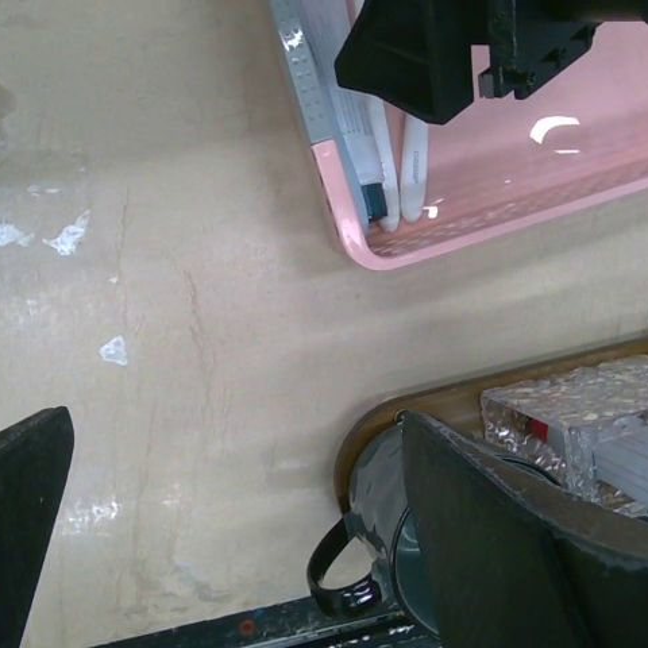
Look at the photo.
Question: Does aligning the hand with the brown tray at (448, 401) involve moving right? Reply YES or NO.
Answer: YES

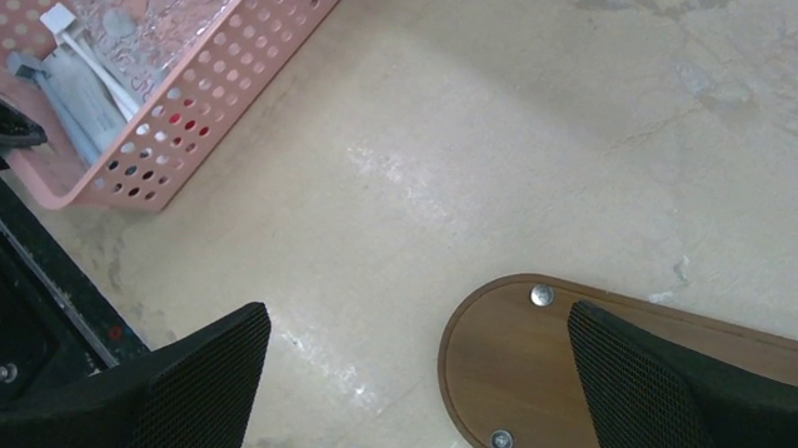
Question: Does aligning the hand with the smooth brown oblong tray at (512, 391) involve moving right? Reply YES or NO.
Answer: YES

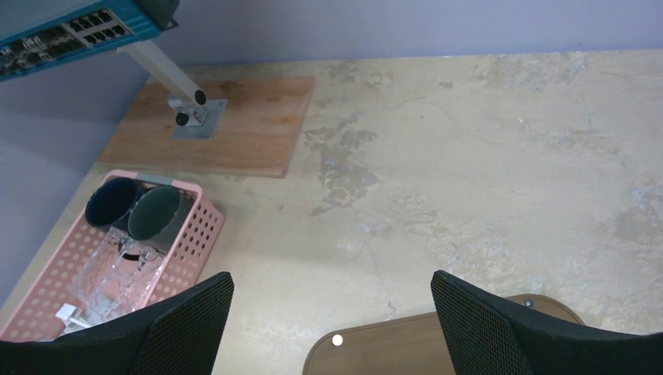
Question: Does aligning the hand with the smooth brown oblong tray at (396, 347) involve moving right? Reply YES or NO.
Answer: YES

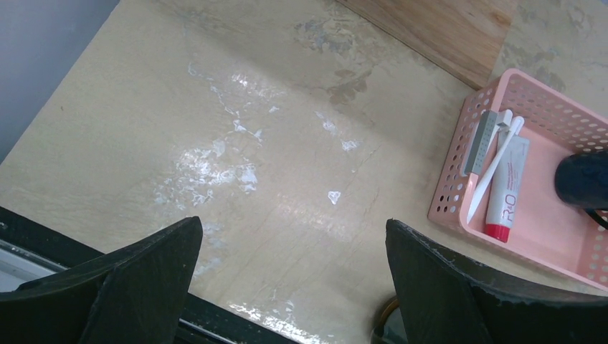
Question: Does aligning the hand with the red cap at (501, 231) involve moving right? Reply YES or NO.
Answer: YES

